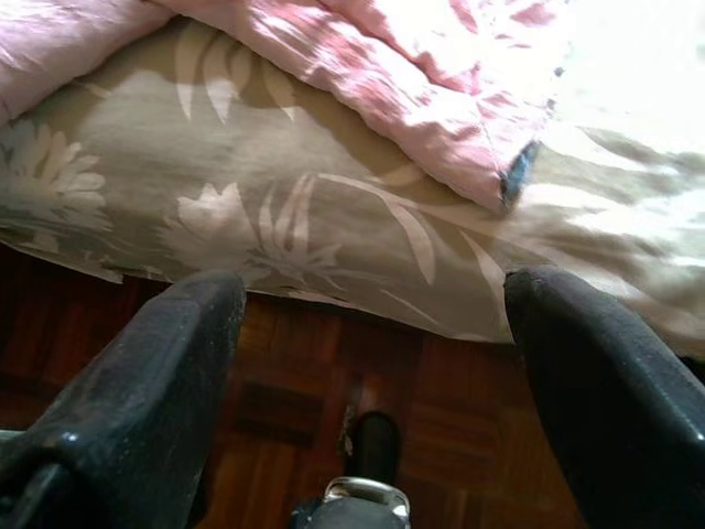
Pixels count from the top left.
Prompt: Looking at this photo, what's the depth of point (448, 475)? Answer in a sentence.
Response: The distance from the camera to point (448, 475) is 64.9 cm.

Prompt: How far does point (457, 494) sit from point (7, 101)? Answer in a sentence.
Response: From point (7, 101) to point (457, 494) it is 68.9 cm.

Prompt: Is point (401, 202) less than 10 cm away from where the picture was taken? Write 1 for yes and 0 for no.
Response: 0

